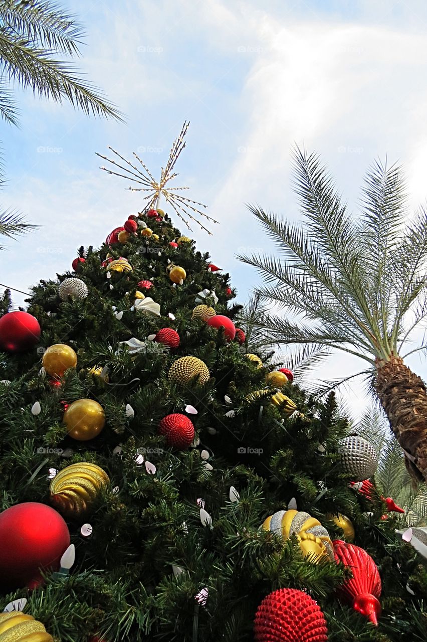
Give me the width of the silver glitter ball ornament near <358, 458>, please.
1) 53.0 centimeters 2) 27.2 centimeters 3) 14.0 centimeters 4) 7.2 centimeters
3)
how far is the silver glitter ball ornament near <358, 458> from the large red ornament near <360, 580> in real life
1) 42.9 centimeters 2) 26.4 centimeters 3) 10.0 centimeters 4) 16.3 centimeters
1)
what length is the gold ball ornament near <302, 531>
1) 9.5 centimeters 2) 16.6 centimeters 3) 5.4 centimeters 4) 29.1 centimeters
2)
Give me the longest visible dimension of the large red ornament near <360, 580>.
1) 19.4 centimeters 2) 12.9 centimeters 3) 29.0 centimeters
1)
